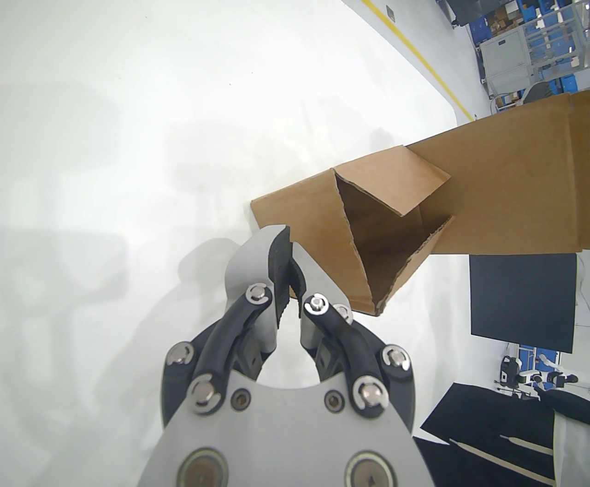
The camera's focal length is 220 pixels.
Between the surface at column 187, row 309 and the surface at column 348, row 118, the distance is 0.247 metres.
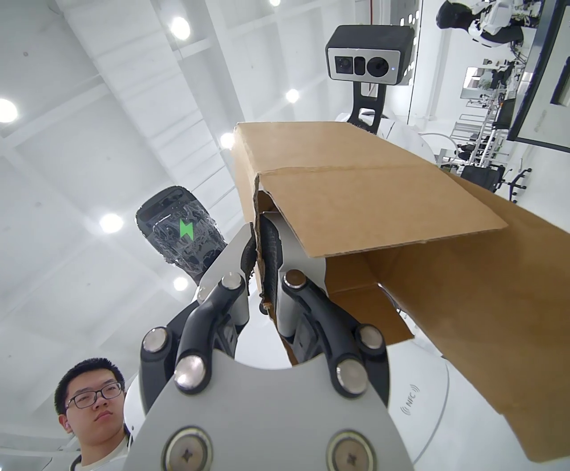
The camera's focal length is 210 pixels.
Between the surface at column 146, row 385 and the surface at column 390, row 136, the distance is 0.363 metres.
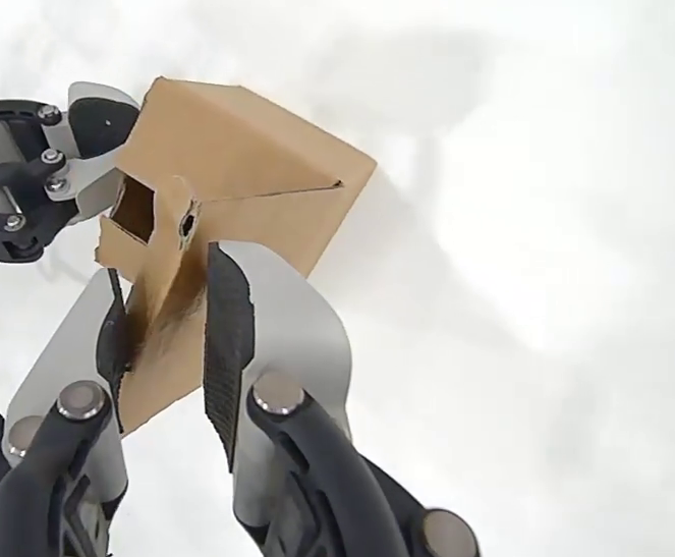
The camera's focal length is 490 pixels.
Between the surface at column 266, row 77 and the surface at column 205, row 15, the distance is 0.045 metres.
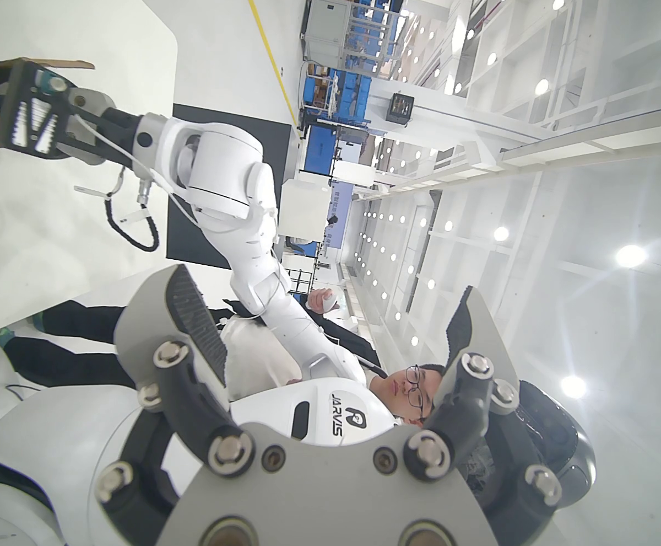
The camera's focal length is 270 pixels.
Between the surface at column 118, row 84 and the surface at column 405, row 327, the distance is 7.324 metres.
